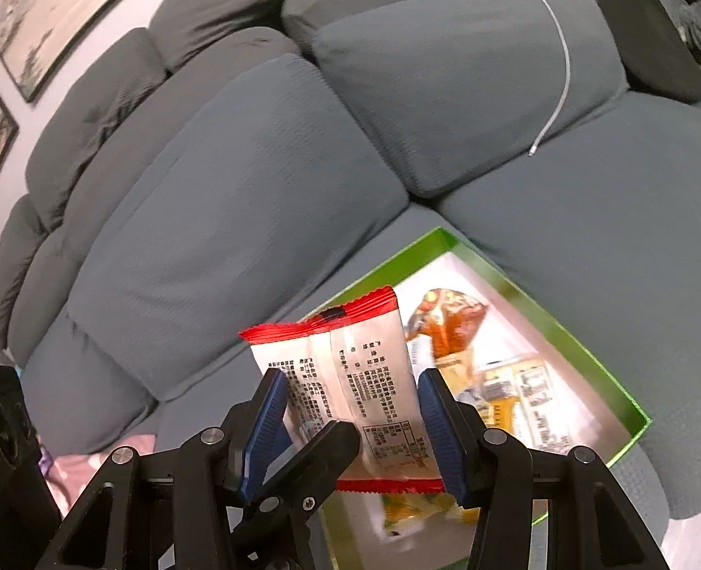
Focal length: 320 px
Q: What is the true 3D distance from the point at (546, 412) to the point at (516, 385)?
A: 3.2cm
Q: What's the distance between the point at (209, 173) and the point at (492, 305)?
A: 41.5cm
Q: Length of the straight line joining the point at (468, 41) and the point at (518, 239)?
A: 31.9cm
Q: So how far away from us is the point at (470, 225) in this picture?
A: 42.9cm
